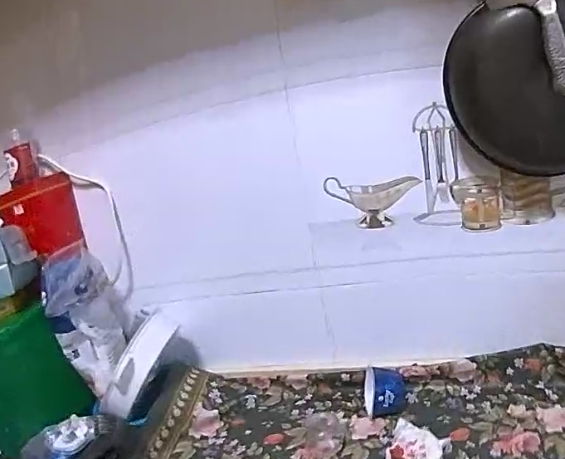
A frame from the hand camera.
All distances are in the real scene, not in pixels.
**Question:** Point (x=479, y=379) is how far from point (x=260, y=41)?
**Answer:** My estimate is 0.575 meters.

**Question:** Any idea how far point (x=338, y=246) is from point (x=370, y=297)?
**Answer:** Estimated: 0.087 meters.

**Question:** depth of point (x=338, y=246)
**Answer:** Looks like 0.722 meters.

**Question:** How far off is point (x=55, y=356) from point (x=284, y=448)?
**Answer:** The distance is about 0.389 meters.

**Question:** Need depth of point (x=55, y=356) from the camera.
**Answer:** Depth: 0.733 meters.

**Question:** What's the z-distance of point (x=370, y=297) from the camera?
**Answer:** It's roughly 0.723 meters from the lens.

